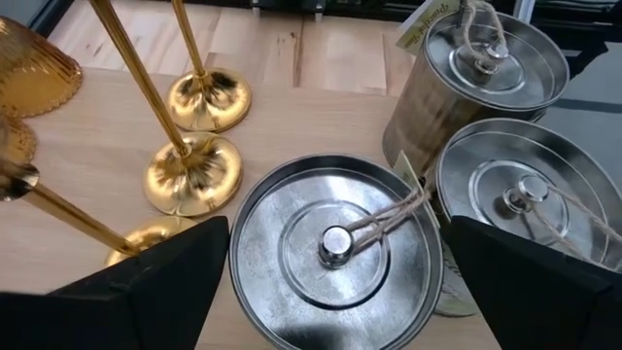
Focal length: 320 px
How far is it from the point at [293, 30] over to the point at [565, 147] in cm? Round it. Say it as you would aloud. Answer: forty-eight centimetres
From where this photo was taken, how far away is the point at [293, 30] in cm? Round it. Say it as you would aloud. Answer: fifty-three centimetres
How far into the scene is the point at [585, 116], counting from the camera in cm? Round it. Say it as you would aloud. Answer: one hundred forty-nine centimetres
